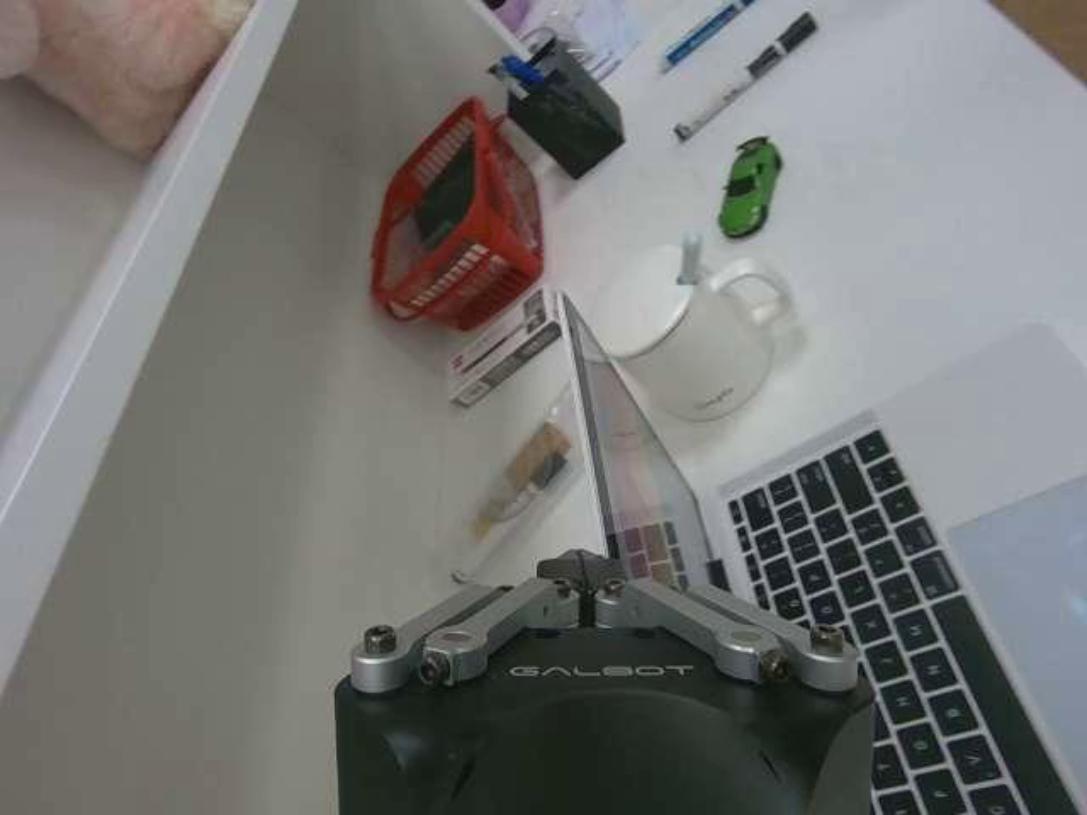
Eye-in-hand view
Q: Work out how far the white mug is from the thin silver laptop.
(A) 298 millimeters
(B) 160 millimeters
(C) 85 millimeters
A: B
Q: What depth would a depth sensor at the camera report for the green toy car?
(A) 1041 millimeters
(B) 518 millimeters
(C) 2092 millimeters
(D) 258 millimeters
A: B
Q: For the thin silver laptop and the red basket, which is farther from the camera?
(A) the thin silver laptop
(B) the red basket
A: B
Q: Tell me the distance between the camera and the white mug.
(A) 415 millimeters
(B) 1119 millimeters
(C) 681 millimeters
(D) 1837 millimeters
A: A
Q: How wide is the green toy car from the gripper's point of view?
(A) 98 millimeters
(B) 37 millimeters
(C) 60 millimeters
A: B
